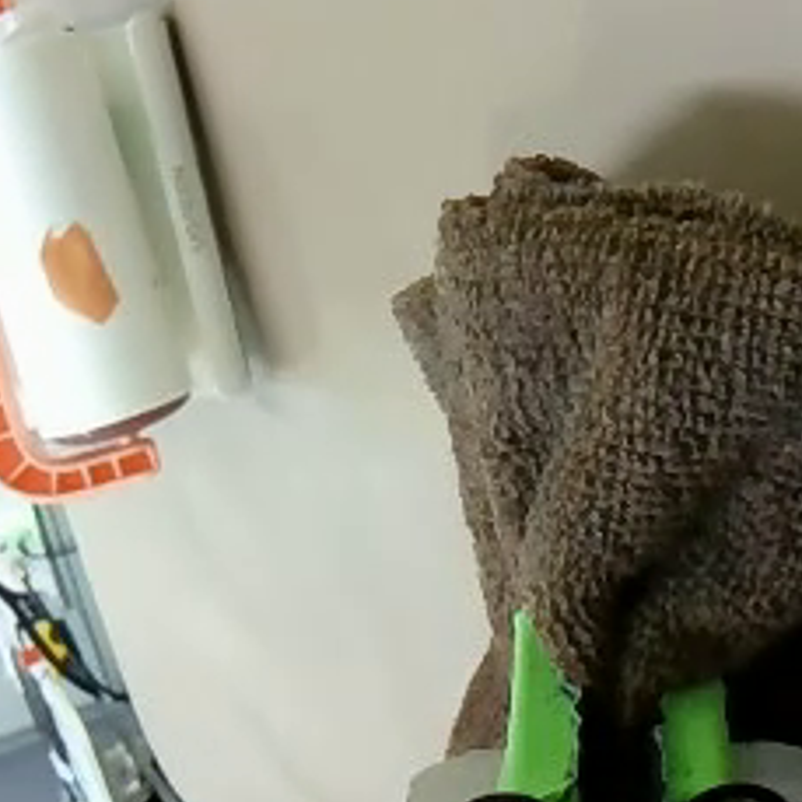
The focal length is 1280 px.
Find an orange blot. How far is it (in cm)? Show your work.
Location: (75, 264)
Edge pixels: (56, 233), (100, 321)
Apparent span = √((100 - 56)² + (321 - 233)²) = 98 px
Physical span ≈ 2.4 cm
Depth = focal length · physical span / apparent span = 1280 · 2.4 / 98 = 31.3 cm
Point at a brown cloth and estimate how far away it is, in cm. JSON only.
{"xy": [698, 393], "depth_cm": 11.7}
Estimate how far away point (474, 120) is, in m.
0.21
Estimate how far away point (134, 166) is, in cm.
33.1
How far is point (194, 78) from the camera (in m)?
0.33
